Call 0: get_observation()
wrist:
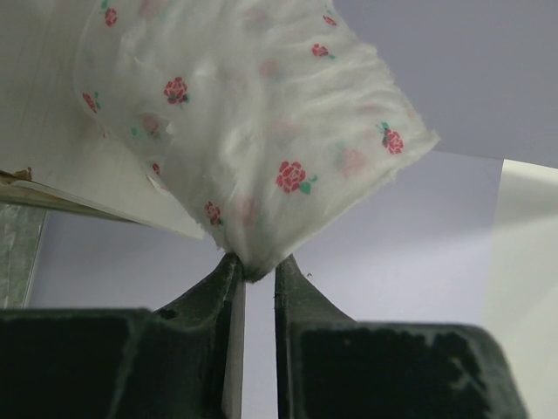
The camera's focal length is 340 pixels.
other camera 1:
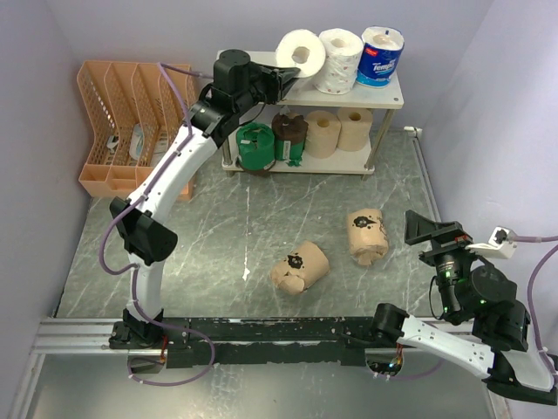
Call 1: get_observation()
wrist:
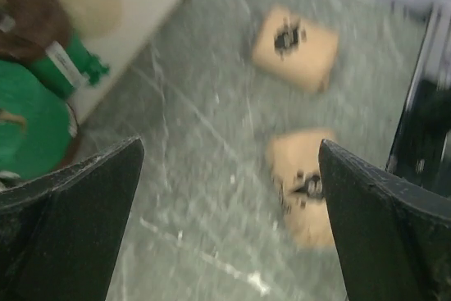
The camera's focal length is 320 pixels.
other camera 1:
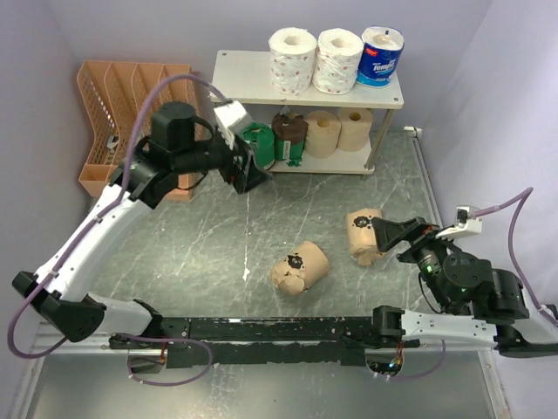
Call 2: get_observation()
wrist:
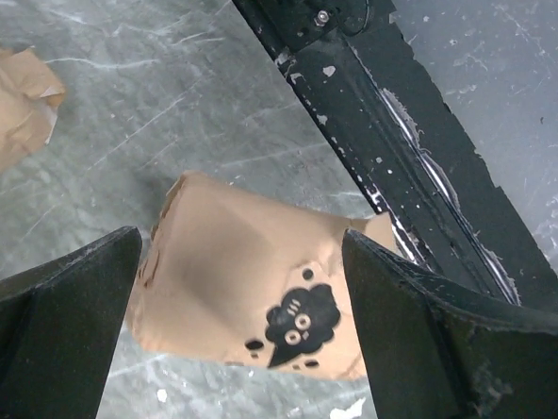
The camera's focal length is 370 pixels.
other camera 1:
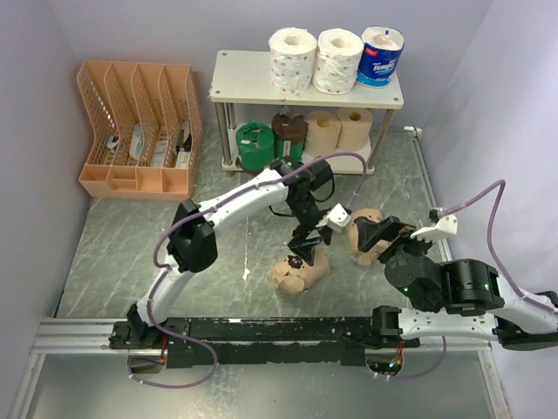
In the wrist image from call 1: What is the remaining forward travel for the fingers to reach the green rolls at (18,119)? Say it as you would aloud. Eleven centimetres
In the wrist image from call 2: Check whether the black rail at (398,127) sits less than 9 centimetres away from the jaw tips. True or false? False
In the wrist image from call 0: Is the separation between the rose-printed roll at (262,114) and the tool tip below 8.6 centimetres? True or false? True
